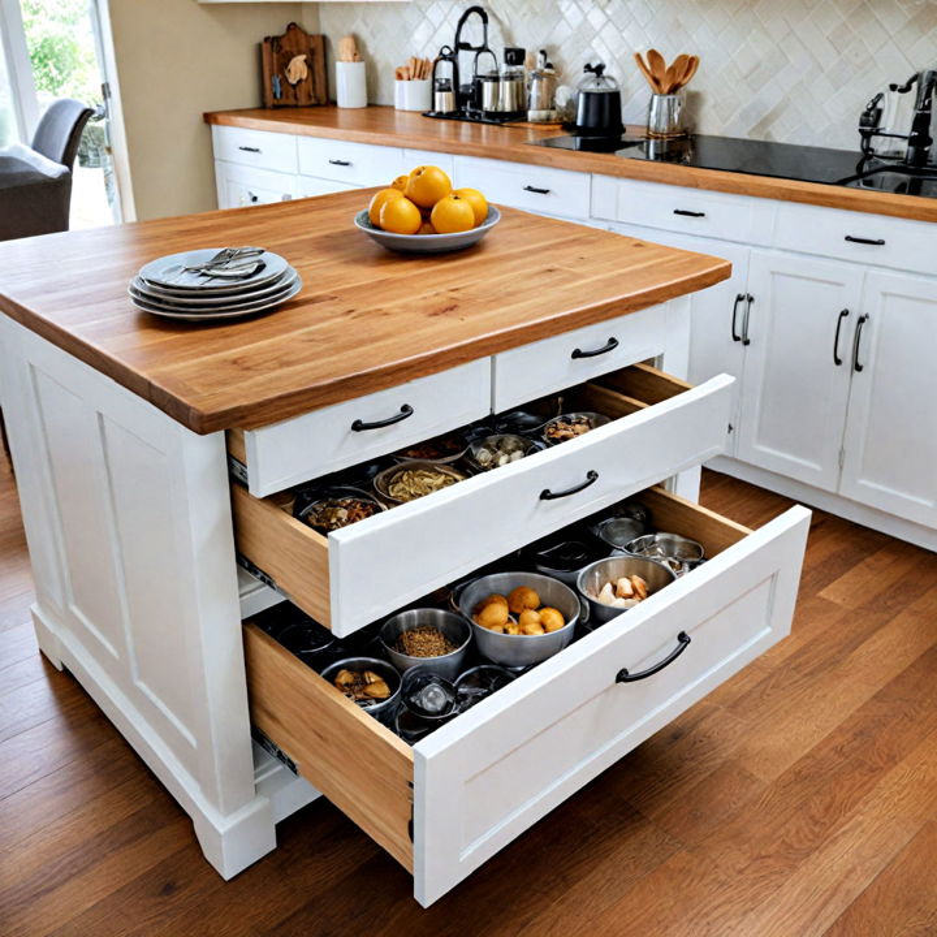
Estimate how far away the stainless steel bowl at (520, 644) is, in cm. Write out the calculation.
Edge pixels: (457, 608), (581, 608)
Physical span ≈ 19.8 cm
Span in pixels = 581 - 457 = 124 px
Focal length ≈ 1010 px
Depth = focal length × physical span / span in pixels = 1010 × 19.8 / 124 = 161.3 cm
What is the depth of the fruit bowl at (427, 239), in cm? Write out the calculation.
Edge pixels: (354, 222), (500, 219)
Physical span ≈ 27.0 cm
Span in pixels = √((500 - 354)² + (222 - 219)²) = 146 px
Depth = focal length × physical span / span in pixels = 1010 × 27.0 / 146 = 186.8 cm
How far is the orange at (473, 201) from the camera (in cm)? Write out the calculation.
Edge pixels: (455, 189), (482, 224)
Physical span ≈ 8.4 cm
Span in pixels = √((482 - 455)² + (224 - 189)²) = 44 px
Depth = focal length × physical span / span in pixels = 1010 × 8.4 / 44 = 192.8 cm
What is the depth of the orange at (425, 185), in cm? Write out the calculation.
Edge pixels: (404, 188), (453, 188)
Physical span ≈ 8.9 cm
Span in pixels = 453 - 404 = 49 px
Depth = focal length × physical span / span in pixels = 1010 × 8.9 / 49 = 183.4 cm
